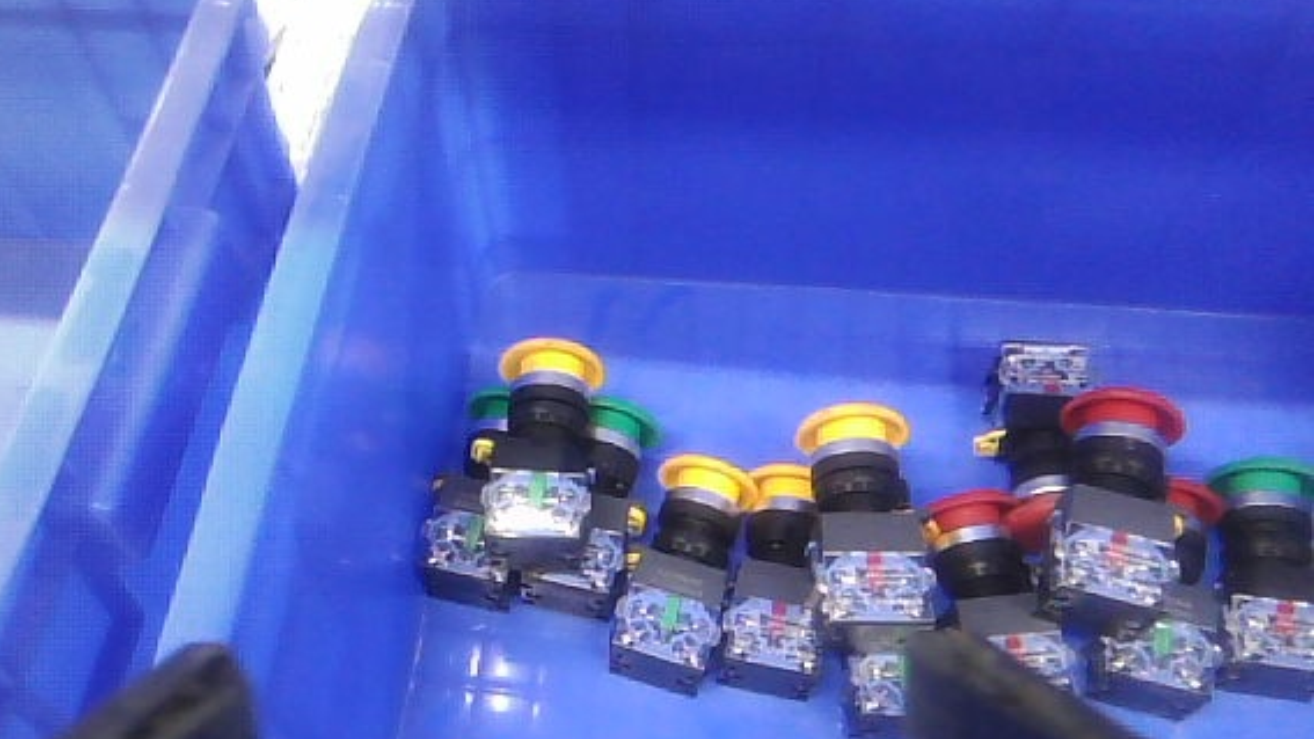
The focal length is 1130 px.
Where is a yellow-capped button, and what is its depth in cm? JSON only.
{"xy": [847, 420], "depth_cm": 38.9}
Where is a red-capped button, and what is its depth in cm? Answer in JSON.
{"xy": [1111, 404], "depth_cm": 38.7}
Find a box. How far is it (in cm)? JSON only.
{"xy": [66, 188], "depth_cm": 48.2}
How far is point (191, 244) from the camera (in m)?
0.333
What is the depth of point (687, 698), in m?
0.399
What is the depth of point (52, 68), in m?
0.427
